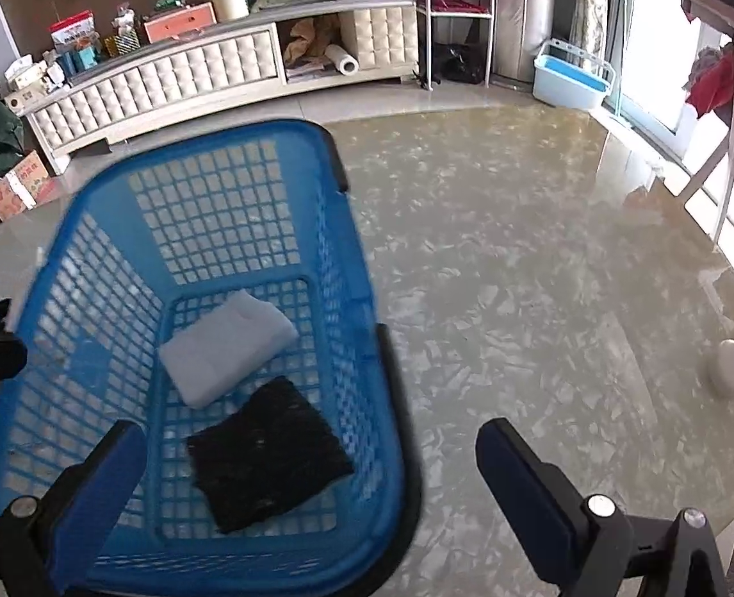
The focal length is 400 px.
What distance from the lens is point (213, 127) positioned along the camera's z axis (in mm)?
1360

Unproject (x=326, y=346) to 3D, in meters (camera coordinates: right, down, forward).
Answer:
(-0.028, 0.033, 0.270)

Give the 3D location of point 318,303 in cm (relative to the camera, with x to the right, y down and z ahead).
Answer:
(-3.7, 0.4, 29.3)

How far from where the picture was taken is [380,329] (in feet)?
0.431

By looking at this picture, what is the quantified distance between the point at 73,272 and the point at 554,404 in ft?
1.037

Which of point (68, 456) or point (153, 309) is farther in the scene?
point (153, 309)

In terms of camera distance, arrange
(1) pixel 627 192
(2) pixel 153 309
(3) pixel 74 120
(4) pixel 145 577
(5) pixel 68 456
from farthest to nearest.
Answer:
(3) pixel 74 120 > (1) pixel 627 192 > (2) pixel 153 309 > (5) pixel 68 456 > (4) pixel 145 577

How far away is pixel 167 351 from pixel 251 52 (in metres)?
1.428

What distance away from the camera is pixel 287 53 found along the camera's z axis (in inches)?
55.11

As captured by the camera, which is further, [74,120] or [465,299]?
[74,120]

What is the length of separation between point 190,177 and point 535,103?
166.5cm

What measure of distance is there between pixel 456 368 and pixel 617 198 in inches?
12.12

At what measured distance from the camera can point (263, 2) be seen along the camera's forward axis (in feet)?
3.716

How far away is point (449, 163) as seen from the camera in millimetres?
408

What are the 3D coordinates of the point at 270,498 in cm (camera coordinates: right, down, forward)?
(-5.1, 11.1, 19.3)

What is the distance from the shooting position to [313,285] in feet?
0.996

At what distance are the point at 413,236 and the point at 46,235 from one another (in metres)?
0.468

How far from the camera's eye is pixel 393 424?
0.110 meters

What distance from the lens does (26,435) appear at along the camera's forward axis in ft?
0.381

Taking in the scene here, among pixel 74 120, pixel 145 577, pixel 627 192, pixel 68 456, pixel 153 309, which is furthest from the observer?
pixel 74 120

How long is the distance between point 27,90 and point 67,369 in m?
1.633

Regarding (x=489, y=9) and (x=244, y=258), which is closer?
(x=244, y=258)

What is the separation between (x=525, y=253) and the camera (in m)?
0.325
